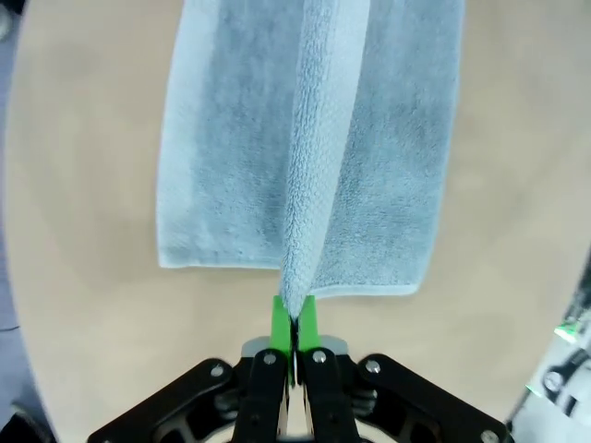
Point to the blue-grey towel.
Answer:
(305, 148)

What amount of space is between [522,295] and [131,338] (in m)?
0.362

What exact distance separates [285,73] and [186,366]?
7.95 inches

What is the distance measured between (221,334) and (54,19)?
0.749 feet

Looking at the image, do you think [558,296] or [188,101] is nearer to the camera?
[188,101]

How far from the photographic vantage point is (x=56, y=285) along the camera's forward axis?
6.93 inches

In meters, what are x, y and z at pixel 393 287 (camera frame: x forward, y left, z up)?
(0.235, -0.073, -0.043)

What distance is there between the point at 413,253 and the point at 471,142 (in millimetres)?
94

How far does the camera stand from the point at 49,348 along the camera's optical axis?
0.608 feet

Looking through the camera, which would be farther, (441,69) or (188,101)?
(441,69)

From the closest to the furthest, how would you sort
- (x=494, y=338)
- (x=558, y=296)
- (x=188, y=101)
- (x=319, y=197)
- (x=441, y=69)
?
(x=319, y=197) → (x=188, y=101) → (x=441, y=69) → (x=494, y=338) → (x=558, y=296)

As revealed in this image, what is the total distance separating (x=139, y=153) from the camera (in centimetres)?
16.9

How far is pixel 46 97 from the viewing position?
0.472 feet

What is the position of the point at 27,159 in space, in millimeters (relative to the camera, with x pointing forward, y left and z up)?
(150, 157, 41)

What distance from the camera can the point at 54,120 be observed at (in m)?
0.149

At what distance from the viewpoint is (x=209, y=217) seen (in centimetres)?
18.9

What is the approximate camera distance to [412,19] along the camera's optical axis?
178 millimetres

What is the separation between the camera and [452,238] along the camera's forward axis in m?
0.239
